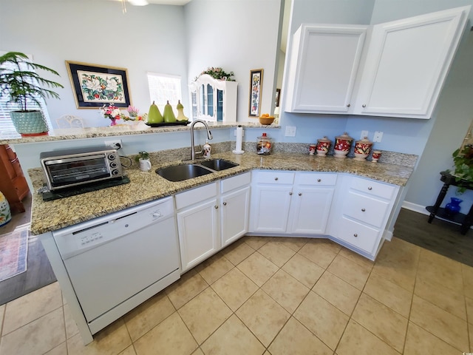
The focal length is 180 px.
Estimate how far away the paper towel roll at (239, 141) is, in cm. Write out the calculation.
Endpoints: (238, 125), (238, 154)
Physical size ≈ 33.4 cm
Size in pixels = 154 - 125 = 29 px
Depth = focal length × physical size / size in pixels = 180 × 33.4 / 29 = 207.3 cm
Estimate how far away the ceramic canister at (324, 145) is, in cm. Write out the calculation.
Endpoints: (324, 136), (324, 156)
Physical size ≈ 23.4 cm
Size in pixels = 156 - 136 = 20 px
Depth = focal length × physical size / size in pixels = 180 × 23.4 / 20 = 210.6 cm
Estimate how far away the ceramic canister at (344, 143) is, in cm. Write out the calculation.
Endpoints: (344, 132), (344, 157)
Physical size ≈ 28.9 cm
Size in pixels = 157 - 132 = 25 px
Depth = focal length × physical size / size in pixels = 180 × 28.9 / 25 = 208.1 cm
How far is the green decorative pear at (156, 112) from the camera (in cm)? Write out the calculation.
Endpoints: (154, 101), (154, 123)
Physical size ≈ 20.5 cm
Size in pixels = 123 - 101 = 22 px
Depth = focal length × physical size / size in pixels = 180 × 20.5 / 22 = 167.7 cm
